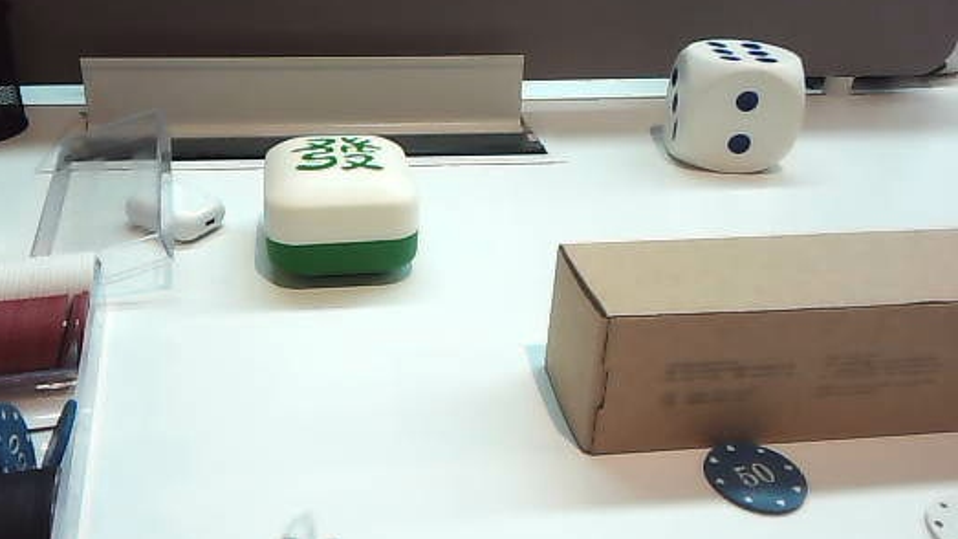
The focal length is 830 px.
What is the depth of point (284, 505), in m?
0.32
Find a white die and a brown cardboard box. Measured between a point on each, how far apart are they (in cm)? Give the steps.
White die: at (735, 98), depth ~ 59.4 cm
Brown cardboard box: at (817, 336), depth ~ 33.2 cm
Offset across the image ~ 16.0 cm
Depth offset = 59.4 - 33.2 = 26.2 cm
Straight-line distance = sqrt(offset across the image**2 + depth offset**2) = sqrt(16.0**2 + 26.2**2) = 30.7 cm
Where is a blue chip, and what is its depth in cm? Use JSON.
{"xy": [748, 473], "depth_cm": 33.5}
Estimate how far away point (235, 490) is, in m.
0.33
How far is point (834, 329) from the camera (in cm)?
33.2
